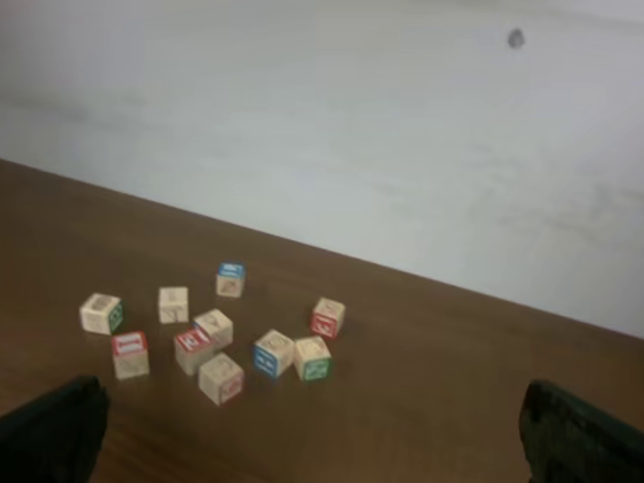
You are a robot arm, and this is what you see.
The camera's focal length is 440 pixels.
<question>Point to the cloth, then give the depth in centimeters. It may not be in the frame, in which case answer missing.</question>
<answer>missing</answer>
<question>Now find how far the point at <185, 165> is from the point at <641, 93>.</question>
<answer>61.0 cm.</answer>
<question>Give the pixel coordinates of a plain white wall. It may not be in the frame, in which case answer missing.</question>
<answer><424, 160></answer>
